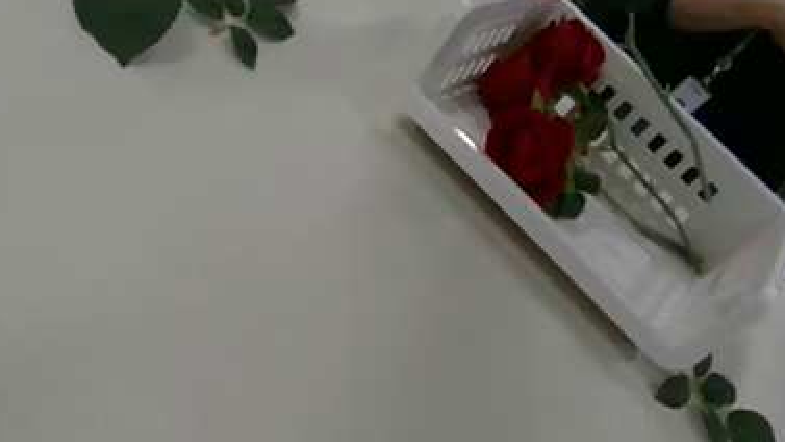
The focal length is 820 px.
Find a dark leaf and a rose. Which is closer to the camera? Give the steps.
Dark leaf: pixel (125, 26), depth: about 62.9 cm
Rose: pixel (536, 151), depth: about 73.6 cm
Compare the depths: 62.9 < 73.6
Answer: dark leaf
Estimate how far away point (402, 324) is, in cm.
59.4
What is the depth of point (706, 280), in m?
0.84
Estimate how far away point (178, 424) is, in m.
0.45
